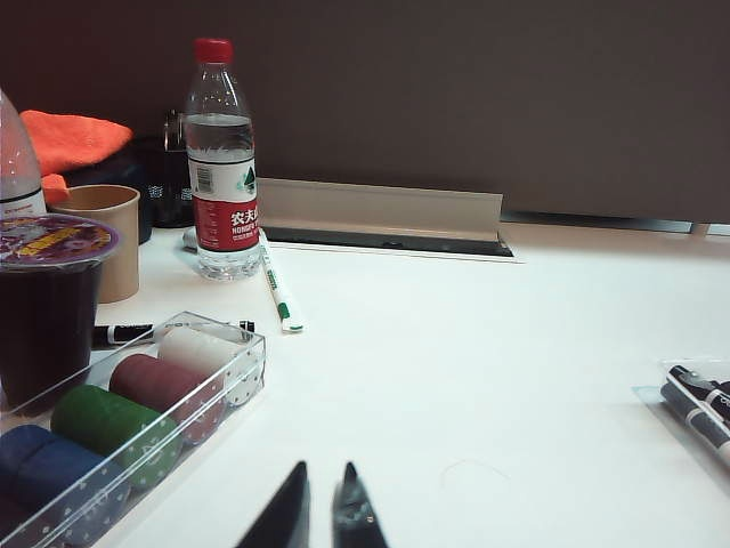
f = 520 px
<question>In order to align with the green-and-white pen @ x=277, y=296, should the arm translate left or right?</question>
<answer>left</answer>
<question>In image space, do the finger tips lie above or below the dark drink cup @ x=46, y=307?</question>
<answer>below</answer>
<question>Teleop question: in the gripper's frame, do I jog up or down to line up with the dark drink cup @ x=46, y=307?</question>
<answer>down</answer>
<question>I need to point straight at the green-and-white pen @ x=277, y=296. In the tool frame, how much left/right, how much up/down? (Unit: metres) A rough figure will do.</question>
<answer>left 0.09 / down 0.18</answer>
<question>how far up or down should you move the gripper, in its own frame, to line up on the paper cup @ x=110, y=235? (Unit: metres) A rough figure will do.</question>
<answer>down 0.06</answer>
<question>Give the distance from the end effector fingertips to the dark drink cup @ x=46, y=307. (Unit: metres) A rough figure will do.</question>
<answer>0.28</answer>
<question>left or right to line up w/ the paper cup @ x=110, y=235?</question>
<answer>left</answer>
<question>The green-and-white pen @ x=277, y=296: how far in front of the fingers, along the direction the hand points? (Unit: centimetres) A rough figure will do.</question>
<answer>37</answer>
